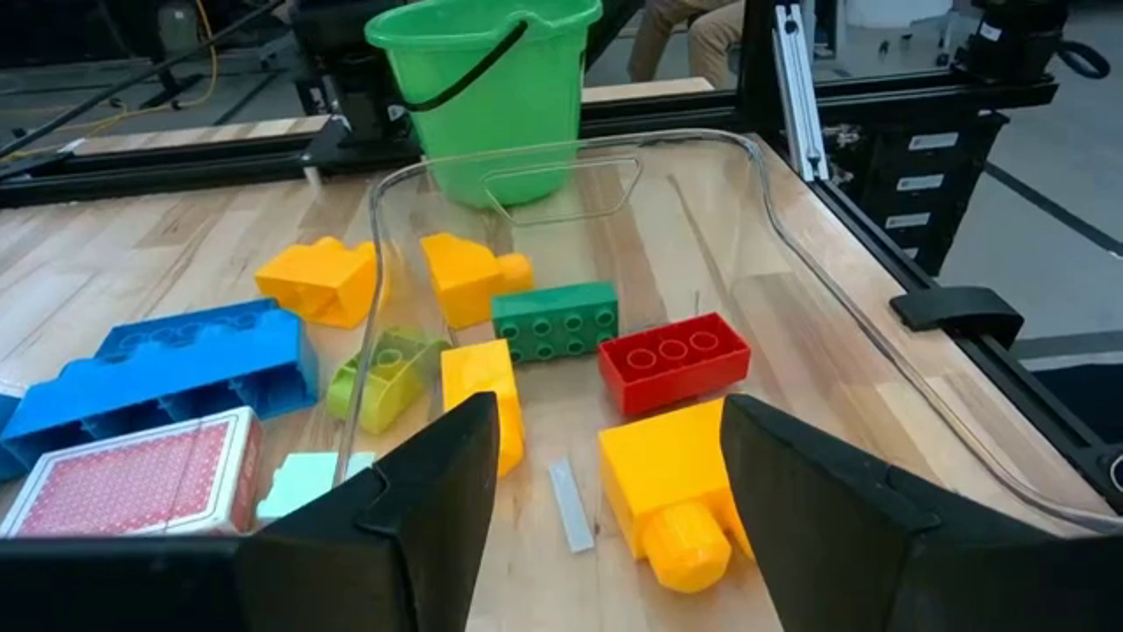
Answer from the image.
1. Say which is more distant from the camera: the blue brick at x=232, y=359 or the pink-backed card. Return JSON.
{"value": "blue brick"}
2. would the green brick at x=555, y=322 be more than 0.7 in across
Return JSON.
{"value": true}
3. need distance the blue brick at x=232, y=359 to the pink-backed card at x=153, y=481
I need it in inches. Return JSON.
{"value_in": 2.6}
